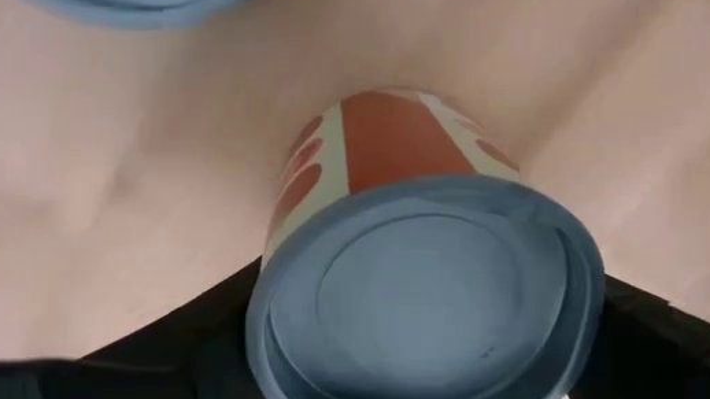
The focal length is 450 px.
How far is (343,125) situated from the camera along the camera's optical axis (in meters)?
0.096

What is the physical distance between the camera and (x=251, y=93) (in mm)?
111

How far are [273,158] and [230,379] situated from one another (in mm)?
61

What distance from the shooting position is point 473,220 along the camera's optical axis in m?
0.078

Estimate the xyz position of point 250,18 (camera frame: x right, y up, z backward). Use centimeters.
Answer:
(-2.4, 4.2, -10.4)

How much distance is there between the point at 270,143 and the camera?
0.117 metres

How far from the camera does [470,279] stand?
0.082 meters

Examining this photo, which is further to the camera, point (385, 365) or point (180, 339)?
point (385, 365)

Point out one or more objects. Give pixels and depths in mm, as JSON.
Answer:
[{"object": "red-and-white can", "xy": [425, 285], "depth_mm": 83}]

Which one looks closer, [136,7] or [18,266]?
[136,7]

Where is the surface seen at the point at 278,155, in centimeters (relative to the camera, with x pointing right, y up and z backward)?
(-2.0, 1.2, -11.8)

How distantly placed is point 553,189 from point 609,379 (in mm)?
65

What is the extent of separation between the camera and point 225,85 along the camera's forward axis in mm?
110

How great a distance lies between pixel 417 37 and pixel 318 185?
0.054 metres

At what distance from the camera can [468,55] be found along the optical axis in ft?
0.363

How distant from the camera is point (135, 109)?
11.1cm

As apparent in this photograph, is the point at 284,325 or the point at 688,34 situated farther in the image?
the point at 688,34

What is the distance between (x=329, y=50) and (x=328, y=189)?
0.050m
